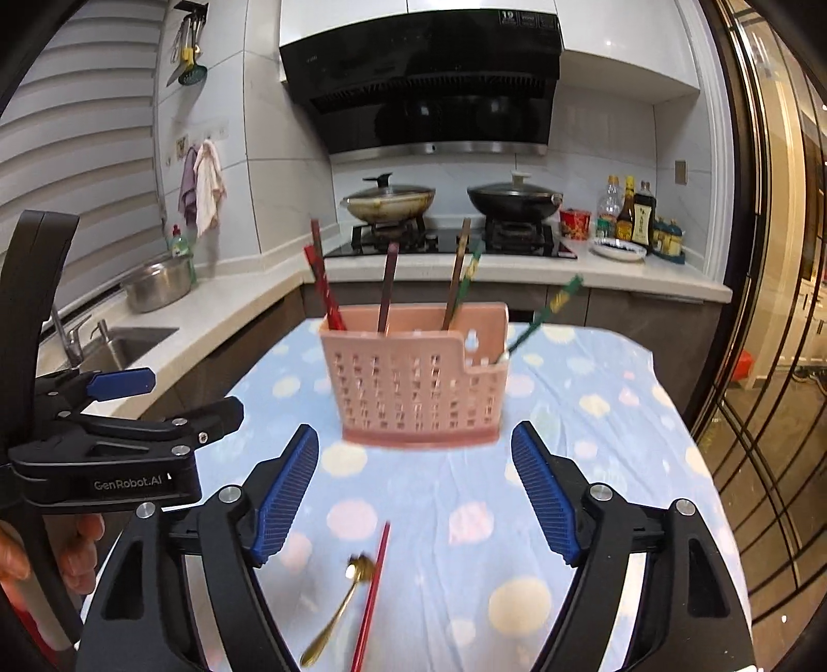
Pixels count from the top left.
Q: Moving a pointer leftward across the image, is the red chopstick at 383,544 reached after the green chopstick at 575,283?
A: yes
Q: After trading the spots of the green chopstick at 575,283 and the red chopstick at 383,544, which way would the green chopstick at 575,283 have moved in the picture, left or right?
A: left
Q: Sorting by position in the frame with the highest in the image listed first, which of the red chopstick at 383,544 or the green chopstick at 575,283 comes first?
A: the green chopstick
